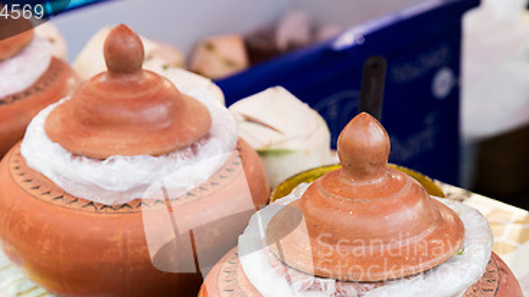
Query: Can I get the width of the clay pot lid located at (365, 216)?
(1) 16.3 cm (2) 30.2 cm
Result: 1
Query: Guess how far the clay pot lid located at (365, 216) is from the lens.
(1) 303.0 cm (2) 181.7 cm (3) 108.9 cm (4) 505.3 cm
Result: 3
